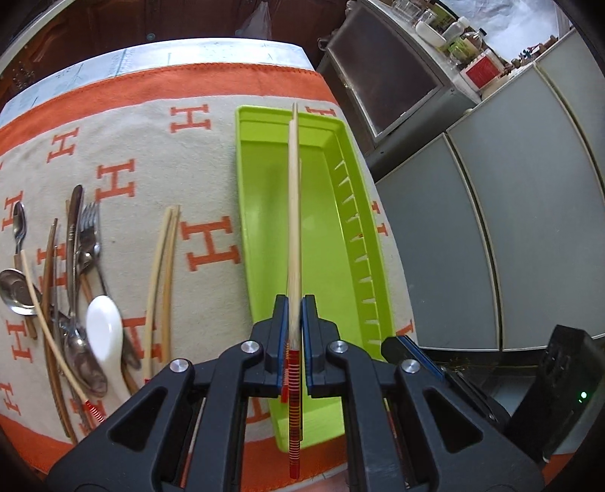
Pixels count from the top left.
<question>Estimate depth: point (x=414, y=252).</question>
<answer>About 59.2 cm</answer>
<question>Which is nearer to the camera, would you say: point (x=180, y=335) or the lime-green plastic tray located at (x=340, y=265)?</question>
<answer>Point (x=180, y=335)</answer>
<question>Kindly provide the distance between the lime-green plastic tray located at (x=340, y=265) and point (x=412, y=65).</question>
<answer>About 61.9 cm</answer>
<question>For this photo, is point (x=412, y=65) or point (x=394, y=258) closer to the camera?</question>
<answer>Point (x=394, y=258)</answer>
